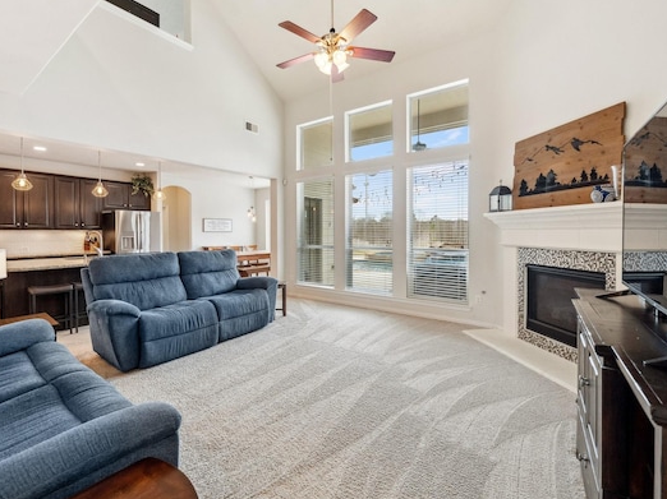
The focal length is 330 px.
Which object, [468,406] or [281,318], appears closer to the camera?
[468,406]

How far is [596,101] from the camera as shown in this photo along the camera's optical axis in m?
3.20

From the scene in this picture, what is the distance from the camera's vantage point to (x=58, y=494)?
0.91 metres

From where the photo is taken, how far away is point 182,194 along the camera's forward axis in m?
7.92

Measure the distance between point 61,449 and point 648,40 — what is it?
4.39 metres

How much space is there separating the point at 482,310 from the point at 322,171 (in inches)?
137

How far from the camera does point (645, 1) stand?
2.76 metres

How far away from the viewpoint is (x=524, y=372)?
10.1 feet

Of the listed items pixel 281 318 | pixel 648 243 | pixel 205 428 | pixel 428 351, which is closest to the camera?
pixel 648 243

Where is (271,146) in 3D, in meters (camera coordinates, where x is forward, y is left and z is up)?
(6.41, 1.24, 2.05)

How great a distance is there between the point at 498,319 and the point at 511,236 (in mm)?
1152

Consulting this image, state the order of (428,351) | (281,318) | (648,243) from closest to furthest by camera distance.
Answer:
(648,243)
(428,351)
(281,318)

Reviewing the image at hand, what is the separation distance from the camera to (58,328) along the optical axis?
13.2 ft

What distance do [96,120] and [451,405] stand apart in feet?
16.2

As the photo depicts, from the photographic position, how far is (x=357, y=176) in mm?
5758

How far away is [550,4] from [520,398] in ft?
13.0

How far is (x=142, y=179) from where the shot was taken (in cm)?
659

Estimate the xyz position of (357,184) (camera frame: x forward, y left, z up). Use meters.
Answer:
(5.77, -0.39, 1.15)

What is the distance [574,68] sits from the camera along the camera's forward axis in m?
3.36

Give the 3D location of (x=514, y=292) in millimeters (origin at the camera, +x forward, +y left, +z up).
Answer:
(4023, -2077, -490)

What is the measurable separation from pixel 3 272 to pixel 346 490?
280 cm

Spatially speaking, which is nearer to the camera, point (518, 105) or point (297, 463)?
point (297, 463)

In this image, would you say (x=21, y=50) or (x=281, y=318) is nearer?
(x=21, y=50)
